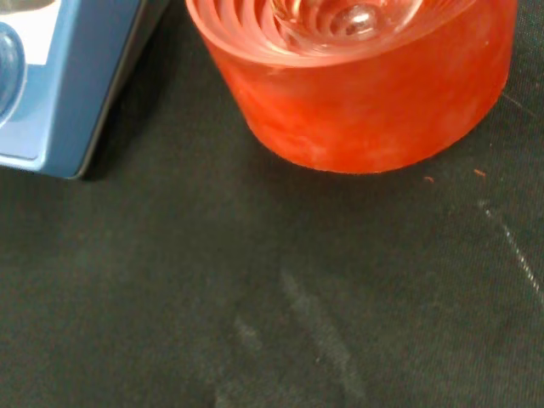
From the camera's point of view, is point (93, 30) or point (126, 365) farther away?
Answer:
point (93, 30)
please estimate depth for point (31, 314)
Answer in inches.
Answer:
~6.6 inches
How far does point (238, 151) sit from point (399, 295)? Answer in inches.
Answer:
~2.9 inches
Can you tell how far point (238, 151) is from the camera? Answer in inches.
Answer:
~7.0 inches
